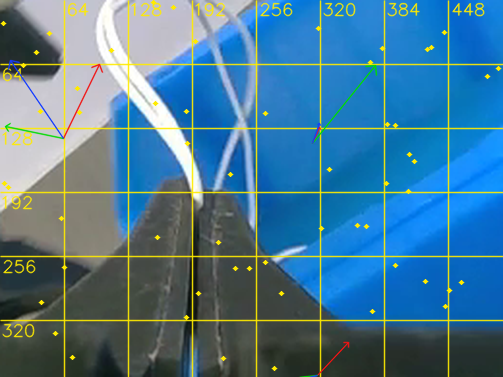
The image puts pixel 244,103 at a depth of 364 mm.
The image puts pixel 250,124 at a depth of 375 mm.
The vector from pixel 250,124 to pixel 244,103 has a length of 15 mm.
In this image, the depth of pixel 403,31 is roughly 369 mm.
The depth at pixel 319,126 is 390 mm.
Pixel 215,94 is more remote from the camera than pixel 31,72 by 64 mm.
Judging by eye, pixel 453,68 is 393 mm from the camera.
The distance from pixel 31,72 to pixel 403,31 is 180 mm.
